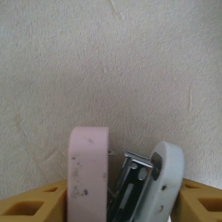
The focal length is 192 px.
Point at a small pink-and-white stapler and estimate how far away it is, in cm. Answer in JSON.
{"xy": [87, 172], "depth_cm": 7.2}
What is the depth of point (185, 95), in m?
0.098
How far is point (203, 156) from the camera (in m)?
0.101
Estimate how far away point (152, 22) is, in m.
0.096
